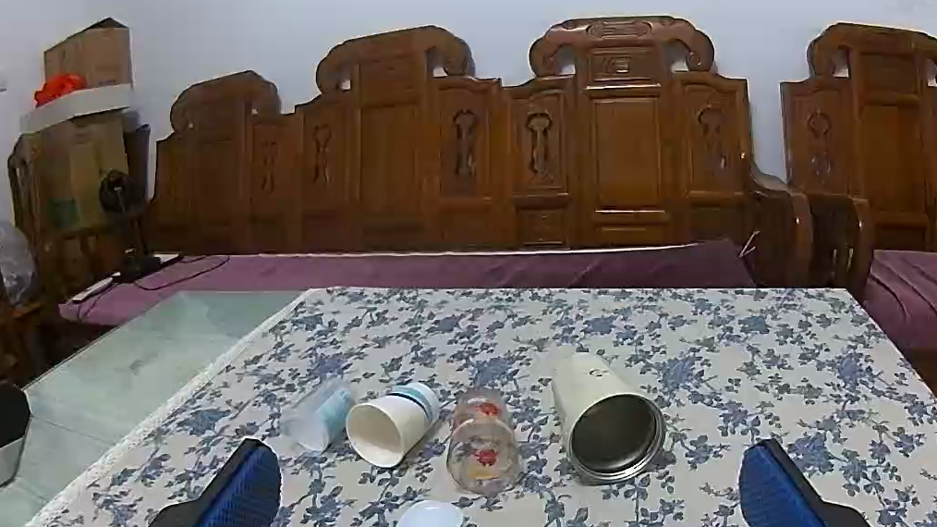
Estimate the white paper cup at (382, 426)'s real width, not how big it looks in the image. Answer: Approximately 0.060 m.
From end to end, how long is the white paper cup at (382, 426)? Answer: 0.099 m or so.
